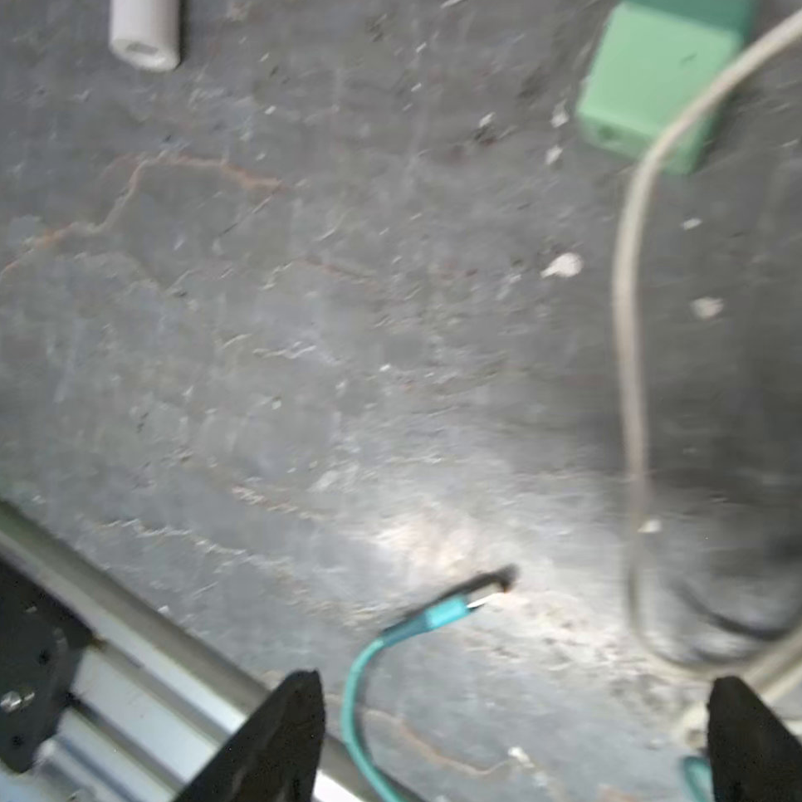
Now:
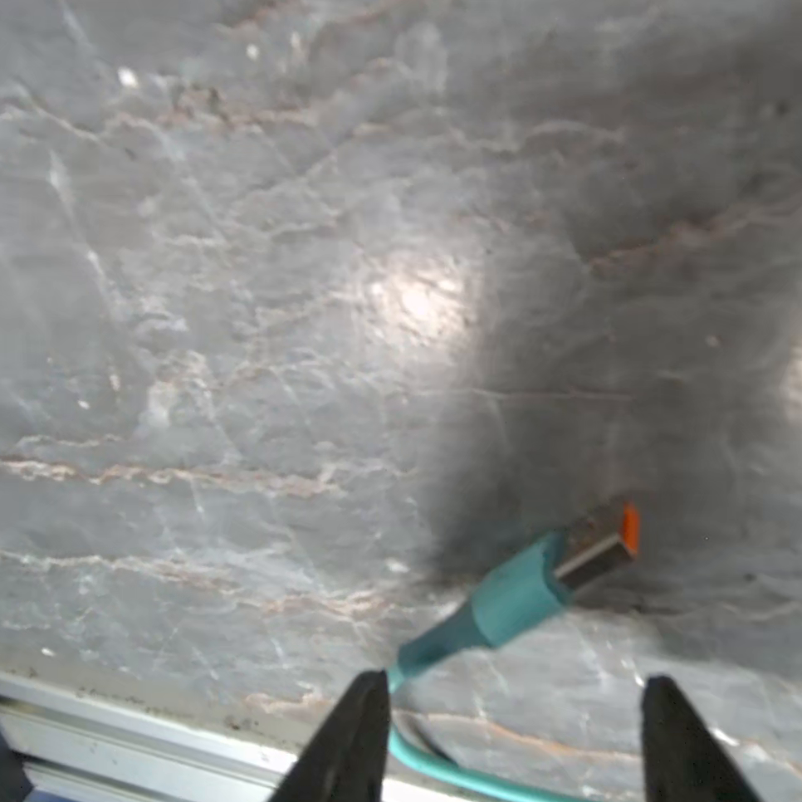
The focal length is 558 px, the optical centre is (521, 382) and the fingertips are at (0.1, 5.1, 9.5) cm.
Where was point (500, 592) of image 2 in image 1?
[438, 621]
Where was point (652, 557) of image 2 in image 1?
[509, 618]
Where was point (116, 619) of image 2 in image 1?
[223, 595]
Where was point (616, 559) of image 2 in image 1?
[492, 615]
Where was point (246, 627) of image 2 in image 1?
[295, 617]
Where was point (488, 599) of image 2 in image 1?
[431, 625]
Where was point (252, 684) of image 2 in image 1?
[275, 662]
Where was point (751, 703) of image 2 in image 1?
[542, 734]
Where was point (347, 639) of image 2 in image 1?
[348, 638]
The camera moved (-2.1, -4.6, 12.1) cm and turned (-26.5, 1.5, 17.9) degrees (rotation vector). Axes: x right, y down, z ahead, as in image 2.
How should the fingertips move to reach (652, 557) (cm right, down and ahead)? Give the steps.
Match in image 1: (509, 618)
Lens distortion: small, but non-square pixels can throw off triangulation
Depth ~ 9.2 cm
Right of the camera ~ 2.2 cm
Down from the camera ~ 2.7 cm
From the fingertips = (right, down, depth) - fingertips = (2.2, 2.7, 9.2) - (0.1, 5.1, 9.5) = (2.1, -2.4, -0.3) cm
Is that point where the fingertips would close? no
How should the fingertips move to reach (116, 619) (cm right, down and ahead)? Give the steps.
Match in image 1: (223, 595)
Lens distortion: small
Corrected for the turn = (223, 595) rotated by (26.5, -1.5, -17.9) degrees = (268, 408)
Shift in y = 408 - 619 = -211 px
Pixels from centre = 408 - 382 = 26 px
Depth = (focal length * move down - pixels from centre * move ahead) / shift = (558 * (-4.6) - 26 * 12.1) / (-211) = (-2566.8 - 314.6) / (-211) = -2881.4 / (-211) = 13.7 cm
Right of the camera ~ -10.0 cm
Down from the camera ~ 5.4 cm
From the fingertips = (right, down, depth) - fingertips = (-10.0, 5.4, 13.7) - (0.1, 5.1, 9.5) = (-10.1, 0.3, 4.2) cm
Is that point where the fingertips would close? no
